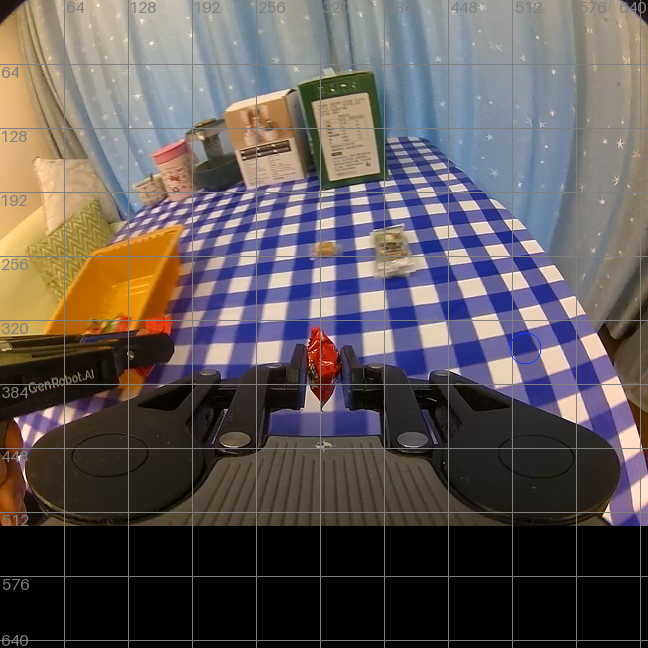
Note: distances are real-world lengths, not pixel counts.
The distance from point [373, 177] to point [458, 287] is 295 millimetres.
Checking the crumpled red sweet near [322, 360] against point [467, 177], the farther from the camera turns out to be point [467, 177].
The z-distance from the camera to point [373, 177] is 524 millimetres.
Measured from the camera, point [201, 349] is 317 millimetres away.
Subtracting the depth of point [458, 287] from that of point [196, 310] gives 56 millimetres.
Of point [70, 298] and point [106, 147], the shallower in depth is point [70, 298].
